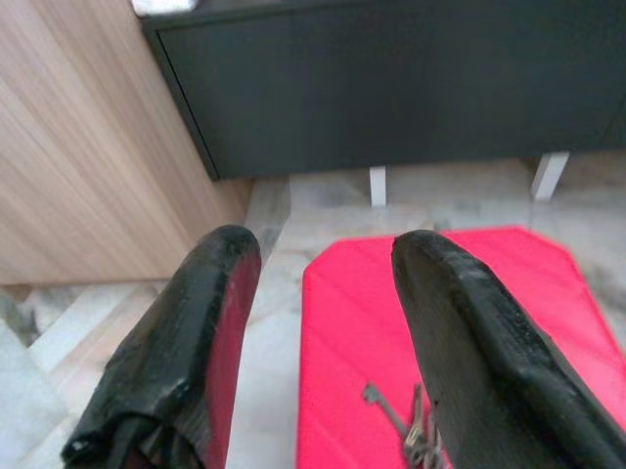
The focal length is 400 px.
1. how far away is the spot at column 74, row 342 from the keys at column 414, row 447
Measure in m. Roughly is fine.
About 0.90 m.
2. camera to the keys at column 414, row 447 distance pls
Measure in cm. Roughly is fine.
About 29 cm.
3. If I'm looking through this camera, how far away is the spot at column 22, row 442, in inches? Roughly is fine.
About 31 in.
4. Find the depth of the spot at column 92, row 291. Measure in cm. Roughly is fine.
About 101 cm.
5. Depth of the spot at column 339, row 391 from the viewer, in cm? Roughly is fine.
About 34 cm.
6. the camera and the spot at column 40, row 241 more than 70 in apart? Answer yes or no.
No.
